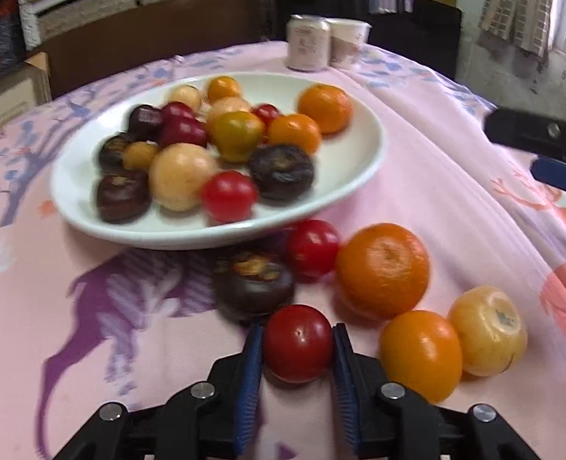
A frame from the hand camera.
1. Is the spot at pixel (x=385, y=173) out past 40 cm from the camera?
No.
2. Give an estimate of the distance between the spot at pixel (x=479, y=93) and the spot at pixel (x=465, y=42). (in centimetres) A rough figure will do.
Around 29 cm.
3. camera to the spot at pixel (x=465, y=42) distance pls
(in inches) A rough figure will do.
Around 46 in.
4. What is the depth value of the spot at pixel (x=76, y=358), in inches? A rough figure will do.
Around 5 in.
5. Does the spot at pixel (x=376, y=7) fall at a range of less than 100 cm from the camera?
No.
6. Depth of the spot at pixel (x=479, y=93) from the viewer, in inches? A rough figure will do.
Around 50 in.
